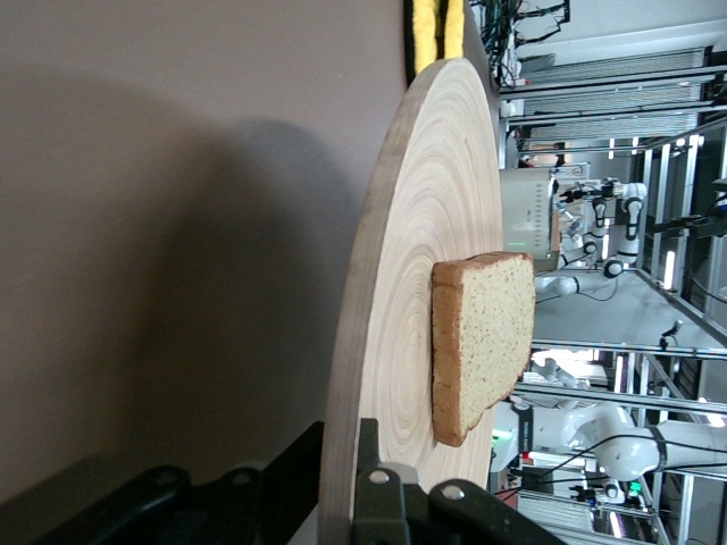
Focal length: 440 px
Question: camera to the toaster at x=529, y=221 longer than camera to pixel x=260, y=148? (Y/N)
Answer: Y

Question: i need the depth for the plate at x=399, y=295
Use mm.
Answer: Approximately 170 mm

Question: need distance pixel x=529, y=402 to the plate at x=399, y=295
Use mm.
Answer: Approximately 1144 mm

Question: How far is pixel x=349, y=236 from me, looking through this camera? Use mm.
Answer: Approximately 318 mm

